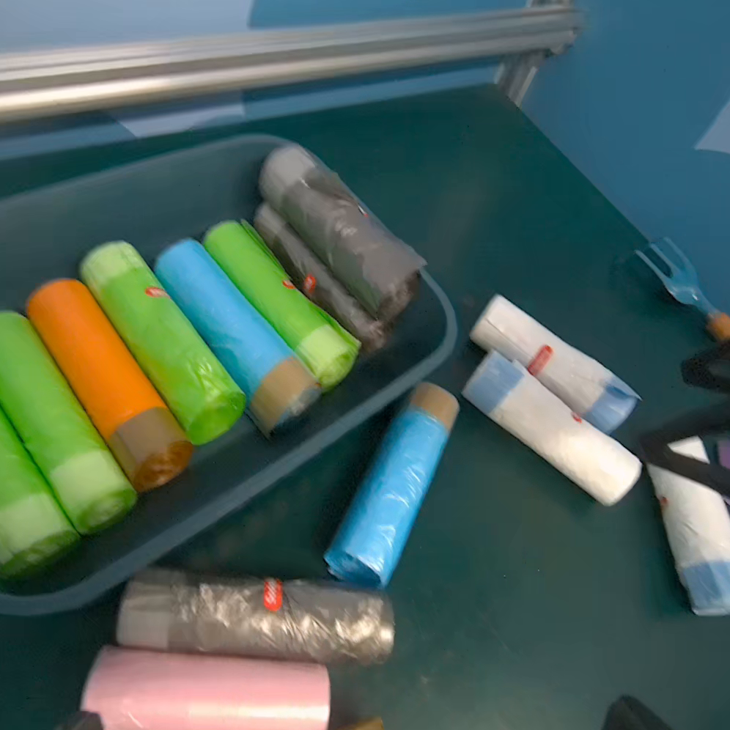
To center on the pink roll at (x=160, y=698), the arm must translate left.
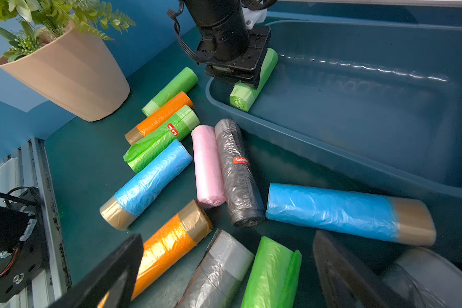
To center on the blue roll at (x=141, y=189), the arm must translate left.
